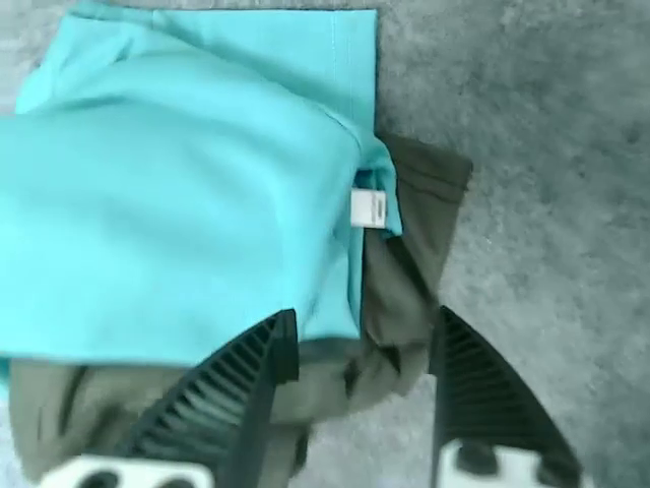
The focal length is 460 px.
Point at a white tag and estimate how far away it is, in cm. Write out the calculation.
Pixel: (369, 202)
Edges: (368, 226), (369, 190)
Size in the image = √((369 − 368)² + (226 − 190)²) = 36 px
True size ≈ 1.3 cm
Depth = focal length × true size / size in the image = 460 × 1.3 / 36 = 16.6 cm
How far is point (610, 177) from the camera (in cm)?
17.1
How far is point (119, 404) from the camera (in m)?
0.15
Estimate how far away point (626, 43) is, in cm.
16.3
